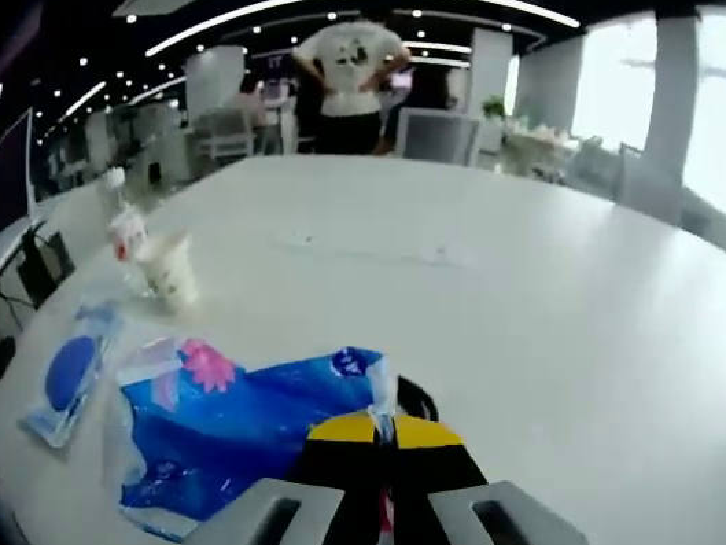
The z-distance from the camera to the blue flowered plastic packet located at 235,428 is 3.2 inches.
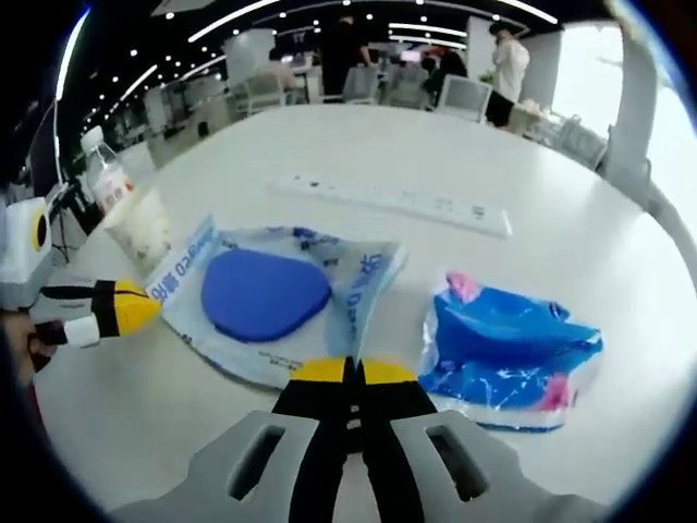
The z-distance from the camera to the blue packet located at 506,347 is 3.8 inches.
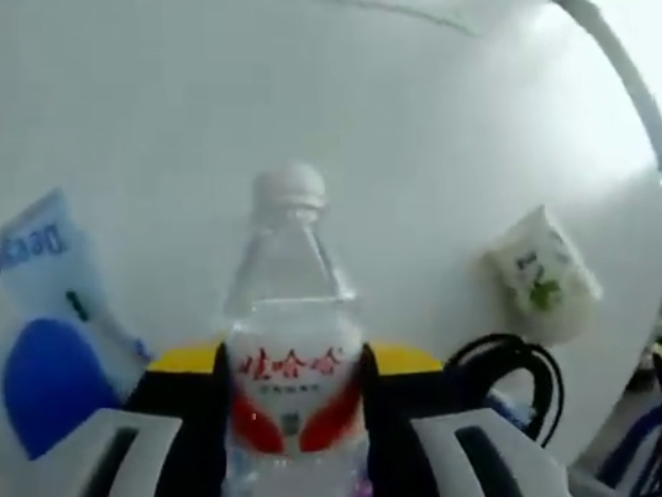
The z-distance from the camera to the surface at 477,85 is 10.3 inches.
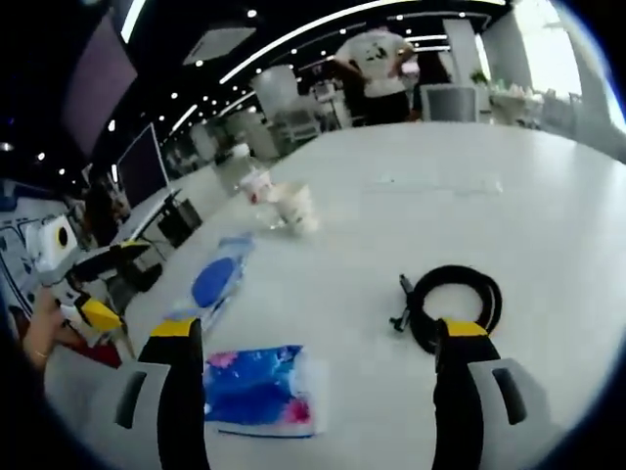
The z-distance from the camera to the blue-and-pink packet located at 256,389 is 5.9 inches.
